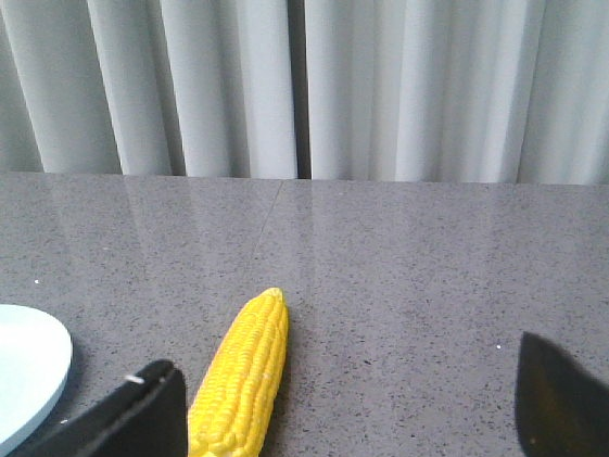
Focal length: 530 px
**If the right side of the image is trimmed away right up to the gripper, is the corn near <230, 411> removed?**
no

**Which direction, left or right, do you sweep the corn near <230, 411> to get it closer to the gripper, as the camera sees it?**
right

